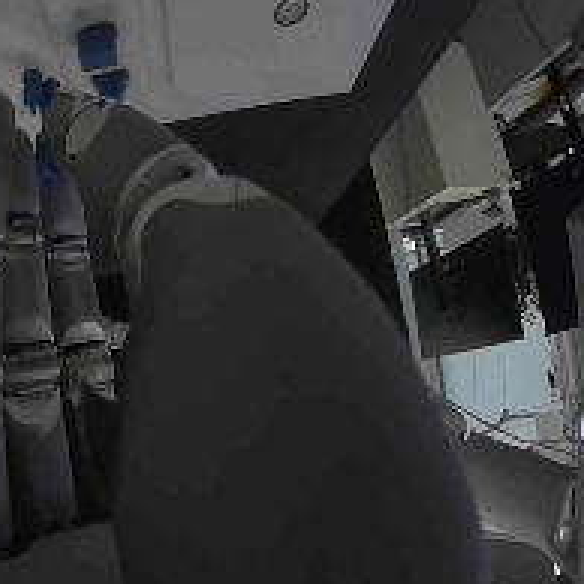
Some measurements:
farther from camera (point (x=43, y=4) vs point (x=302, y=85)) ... Point (x=302, y=85)
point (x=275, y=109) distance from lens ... 13.5 in
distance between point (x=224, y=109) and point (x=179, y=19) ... 4.1 in
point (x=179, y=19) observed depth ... 8.3 in
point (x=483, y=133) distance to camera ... 60.7 in
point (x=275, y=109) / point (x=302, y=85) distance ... 1.4 in
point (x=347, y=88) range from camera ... 13.8 in
